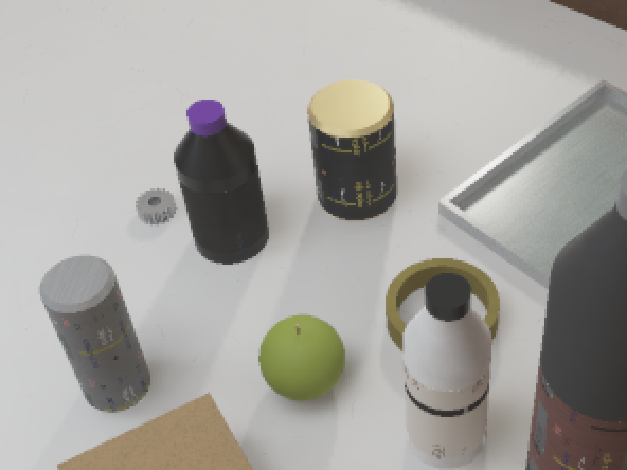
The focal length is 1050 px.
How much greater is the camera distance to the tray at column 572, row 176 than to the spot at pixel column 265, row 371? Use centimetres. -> 16.5
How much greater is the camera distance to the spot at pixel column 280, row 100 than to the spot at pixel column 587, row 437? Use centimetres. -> 44.7
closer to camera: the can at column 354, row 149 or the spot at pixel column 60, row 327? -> spot at pixel column 60, row 327
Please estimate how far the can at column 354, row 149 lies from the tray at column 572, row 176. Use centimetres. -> 22.3
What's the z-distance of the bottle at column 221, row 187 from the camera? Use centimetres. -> 86.4
